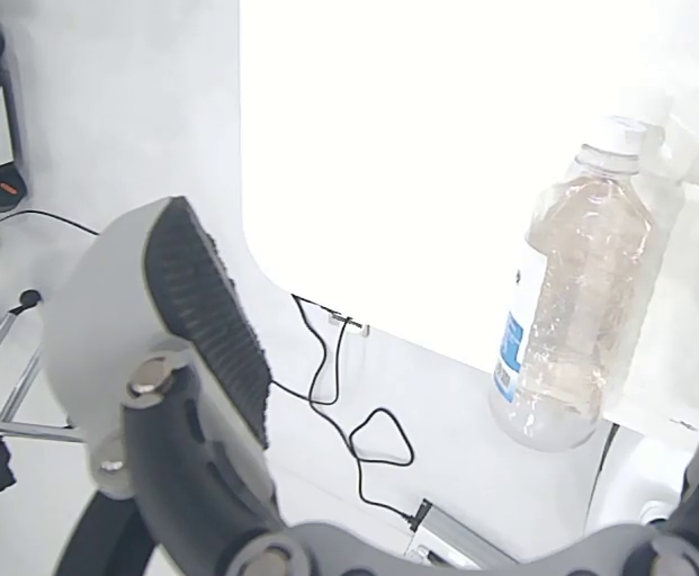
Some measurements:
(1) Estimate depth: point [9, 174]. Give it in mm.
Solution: approximately 1759 millimeters
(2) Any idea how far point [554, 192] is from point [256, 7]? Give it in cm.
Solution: approximately 23.9 centimeters
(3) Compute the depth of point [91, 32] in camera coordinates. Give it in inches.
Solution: approximately 55.7 inches
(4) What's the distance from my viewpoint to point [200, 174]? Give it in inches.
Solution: approximately 54.5 inches
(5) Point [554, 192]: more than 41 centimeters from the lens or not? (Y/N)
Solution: N
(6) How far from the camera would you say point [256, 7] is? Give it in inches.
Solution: approximately 14.3 inches
